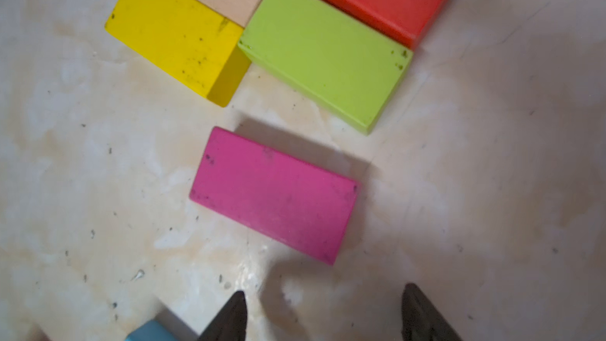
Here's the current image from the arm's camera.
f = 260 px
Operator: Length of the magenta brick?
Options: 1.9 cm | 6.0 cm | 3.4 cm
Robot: 6.0 cm
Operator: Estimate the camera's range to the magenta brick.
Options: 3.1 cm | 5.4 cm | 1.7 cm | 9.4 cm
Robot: 9.4 cm
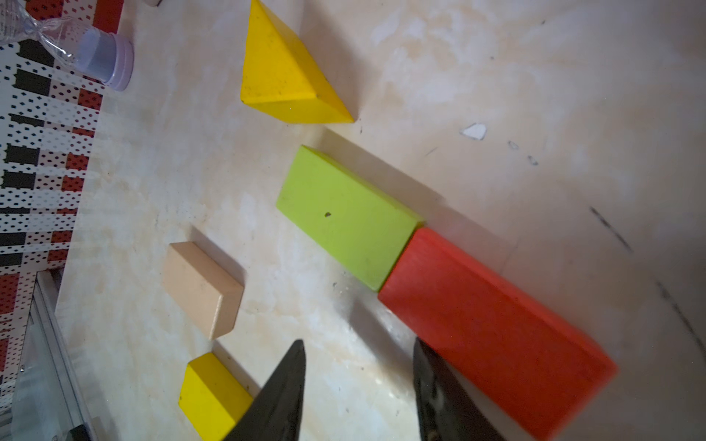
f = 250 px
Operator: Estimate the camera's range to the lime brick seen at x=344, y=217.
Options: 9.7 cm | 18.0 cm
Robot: 9.7 cm
